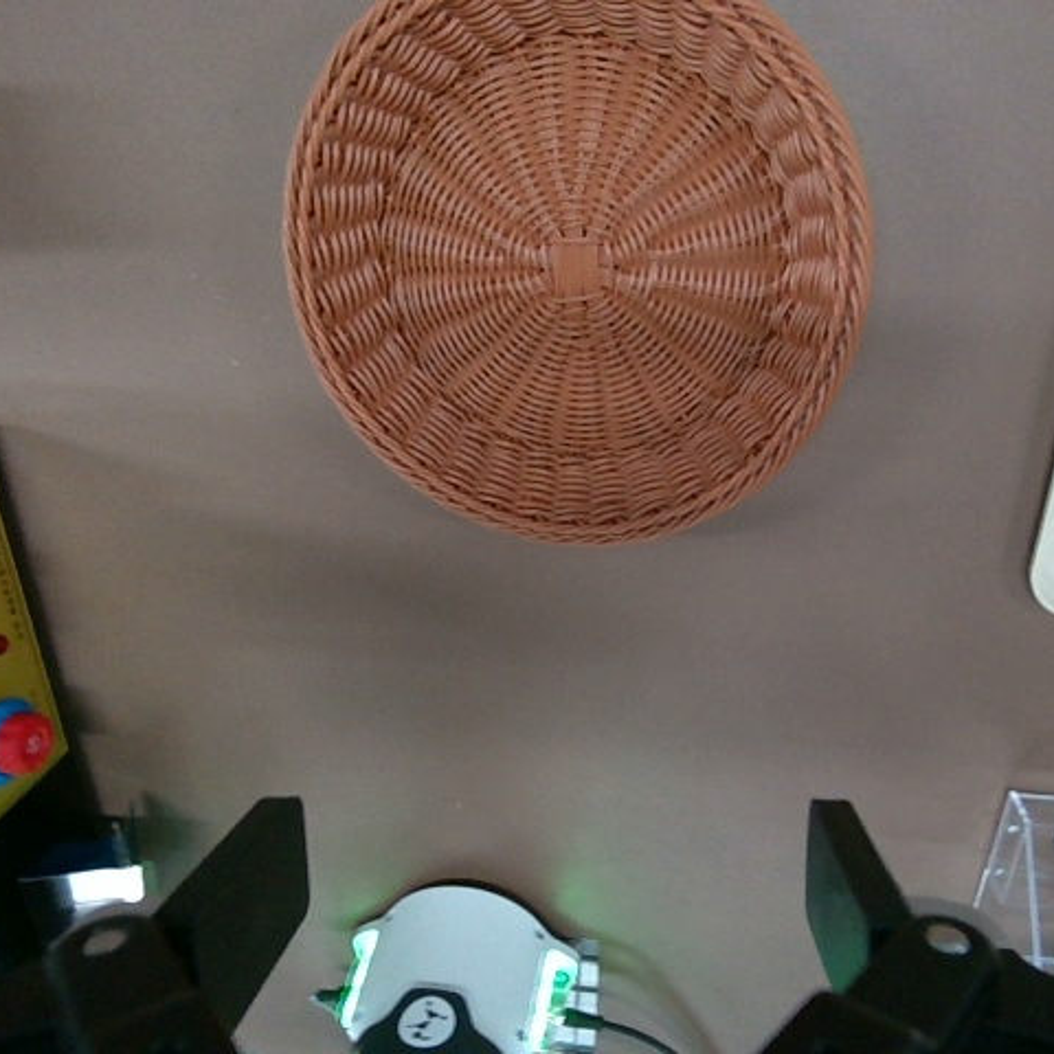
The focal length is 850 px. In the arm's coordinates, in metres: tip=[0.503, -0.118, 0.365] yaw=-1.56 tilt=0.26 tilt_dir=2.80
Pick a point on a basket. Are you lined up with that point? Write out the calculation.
Basket: pixel (580, 264)
Where the gripper would land: (659, 383)
Gap right in the picture ~ -0.042 m
Gap up in the picture ~ 0.065 m
Picture right, in the arm's axes = (cos(yaw), sin(yaw)) = (cos(-1.56), sin(-1.56)) = (0.011, -1.000)
Picture up, in the arm's axes = (-sin(yaw), cos(yaw)) = (1.000, 0.011)
Move = gap right * picture right + gap up * picture up = -0.042 * (0.011, -1.000) + 0.065 * (1.000, 0.011) = (0.065, 0.043) m
Goal = tip + move = (0.503, -0.118) + (0.065, 0.043) = (0.568, -0.075) m
Length of the move = sqrt(0.065**2 + 0.043**2) = 0.078 m
Lined up (within 0.02 m)? 0.078 >= 0.02, so no
